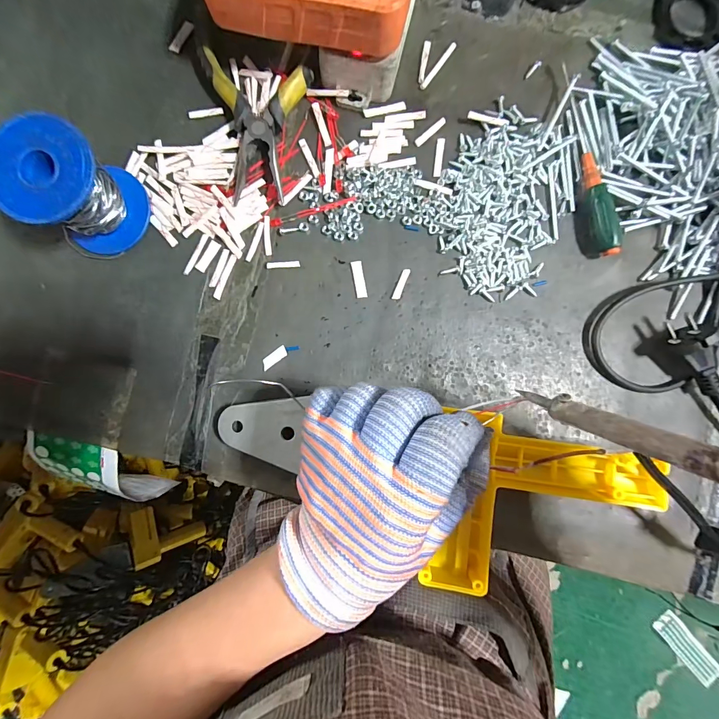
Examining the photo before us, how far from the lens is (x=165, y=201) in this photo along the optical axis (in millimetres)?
259

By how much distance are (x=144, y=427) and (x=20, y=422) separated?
0.10 m

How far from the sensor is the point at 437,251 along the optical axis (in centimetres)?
26.9

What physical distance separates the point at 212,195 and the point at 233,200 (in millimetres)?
18

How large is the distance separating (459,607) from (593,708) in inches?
47.29

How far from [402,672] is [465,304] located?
23.2 centimetres

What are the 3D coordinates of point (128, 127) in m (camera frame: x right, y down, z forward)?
(-0.184, -0.184, 0.273)

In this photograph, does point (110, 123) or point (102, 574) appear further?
point (102, 574)

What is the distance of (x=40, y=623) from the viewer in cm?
65.4

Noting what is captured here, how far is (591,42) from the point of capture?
28.5cm

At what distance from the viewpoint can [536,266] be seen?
272mm

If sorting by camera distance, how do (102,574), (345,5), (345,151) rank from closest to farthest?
(345,5) < (345,151) < (102,574)

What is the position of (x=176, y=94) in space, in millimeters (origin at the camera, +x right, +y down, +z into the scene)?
(-143, -206, 270)

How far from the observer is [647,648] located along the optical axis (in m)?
1.04

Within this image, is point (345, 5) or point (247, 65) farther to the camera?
point (247, 65)

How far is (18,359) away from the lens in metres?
0.25

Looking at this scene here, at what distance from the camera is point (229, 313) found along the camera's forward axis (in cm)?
25.9

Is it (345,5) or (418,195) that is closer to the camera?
(345,5)

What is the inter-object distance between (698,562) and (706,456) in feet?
0.72

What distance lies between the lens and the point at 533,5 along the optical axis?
28.7 cm

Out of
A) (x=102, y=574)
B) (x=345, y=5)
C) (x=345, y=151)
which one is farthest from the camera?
(x=102, y=574)

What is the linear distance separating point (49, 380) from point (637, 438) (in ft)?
1.16

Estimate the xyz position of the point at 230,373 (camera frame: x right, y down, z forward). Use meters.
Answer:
(-0.095, 0.010, 0.254)
